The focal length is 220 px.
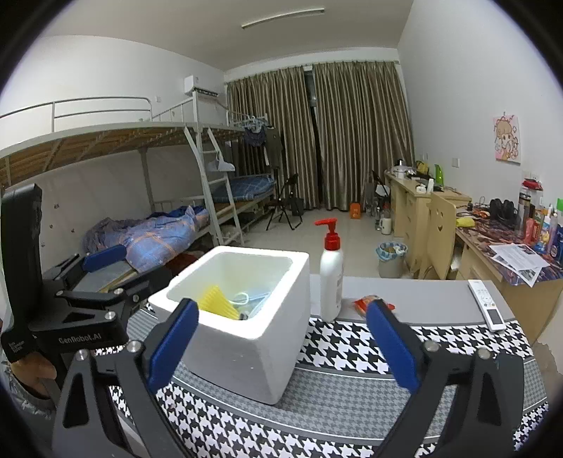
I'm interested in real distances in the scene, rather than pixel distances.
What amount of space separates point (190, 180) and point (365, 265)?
2.730 m

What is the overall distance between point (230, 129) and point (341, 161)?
1.952 meters

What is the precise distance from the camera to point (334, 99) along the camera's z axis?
3.053 m

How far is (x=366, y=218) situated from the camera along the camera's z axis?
326.8 centimetres

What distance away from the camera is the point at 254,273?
0.356m

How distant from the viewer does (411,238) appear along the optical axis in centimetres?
165.8

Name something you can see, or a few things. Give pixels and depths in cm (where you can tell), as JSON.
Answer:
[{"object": "small red-orange packet", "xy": [362, 304]}, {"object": "houndstooth cloth", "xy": [352, 352], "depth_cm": 31.9}, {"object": "white remote", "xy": [487, 304]}]

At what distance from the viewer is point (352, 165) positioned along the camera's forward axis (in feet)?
11.285

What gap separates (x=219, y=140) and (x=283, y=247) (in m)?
2.133

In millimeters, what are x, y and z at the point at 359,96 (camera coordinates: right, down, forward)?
(1309, -2444, 2895)

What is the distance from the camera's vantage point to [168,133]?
1.767 metres

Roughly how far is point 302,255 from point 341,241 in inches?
91.79

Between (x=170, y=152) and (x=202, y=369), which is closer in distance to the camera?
(x=202, y=369)

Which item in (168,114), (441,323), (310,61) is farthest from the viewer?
(310,61)

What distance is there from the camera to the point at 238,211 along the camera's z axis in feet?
8.943

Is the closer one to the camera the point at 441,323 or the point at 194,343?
the point at 194,343

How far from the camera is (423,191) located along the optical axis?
1459 mm

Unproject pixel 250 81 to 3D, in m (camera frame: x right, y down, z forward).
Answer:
(-0.610, -3.078, 3.325)
